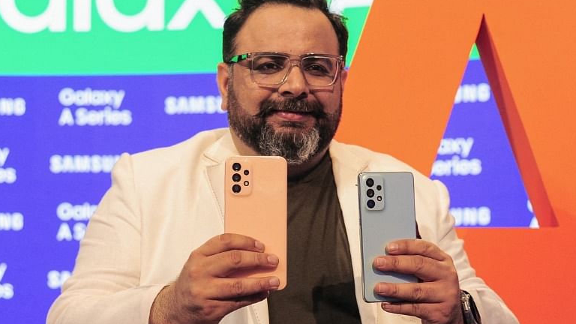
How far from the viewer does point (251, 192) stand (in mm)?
1508

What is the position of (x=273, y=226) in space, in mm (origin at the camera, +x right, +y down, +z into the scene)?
(-26, 114, 1491)

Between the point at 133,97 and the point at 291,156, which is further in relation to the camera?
the point at 133,97

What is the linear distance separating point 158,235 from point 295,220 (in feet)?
1.03

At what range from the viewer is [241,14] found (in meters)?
2.03

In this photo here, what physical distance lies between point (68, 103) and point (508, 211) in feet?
7.21

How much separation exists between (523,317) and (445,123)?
56cm

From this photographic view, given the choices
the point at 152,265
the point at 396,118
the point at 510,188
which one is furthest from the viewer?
the point at 510,188

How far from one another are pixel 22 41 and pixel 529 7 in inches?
108

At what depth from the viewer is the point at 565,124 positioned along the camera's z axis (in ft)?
7.60

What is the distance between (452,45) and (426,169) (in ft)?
1.19

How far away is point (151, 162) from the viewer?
6.35 ft

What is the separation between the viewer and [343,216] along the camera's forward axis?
6.30 ft

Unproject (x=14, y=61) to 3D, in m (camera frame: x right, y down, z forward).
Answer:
(-1.38, -0.51, 4.21)

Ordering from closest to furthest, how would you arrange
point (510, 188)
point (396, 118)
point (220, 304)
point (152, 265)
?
point (220, 304)
point (152, 265)
point (396, 118)
point (510, 188)

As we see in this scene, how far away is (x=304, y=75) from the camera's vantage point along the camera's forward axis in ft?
6.27

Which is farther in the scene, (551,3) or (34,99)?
(34,99)

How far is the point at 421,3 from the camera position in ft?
7.89

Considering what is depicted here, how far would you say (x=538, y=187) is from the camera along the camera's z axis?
7.78 feet

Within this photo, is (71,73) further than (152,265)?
Yes

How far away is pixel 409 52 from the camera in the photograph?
2380 mm

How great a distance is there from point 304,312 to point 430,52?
3.07 feet

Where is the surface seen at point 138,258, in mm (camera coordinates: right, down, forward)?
(-324, 208, 1817)
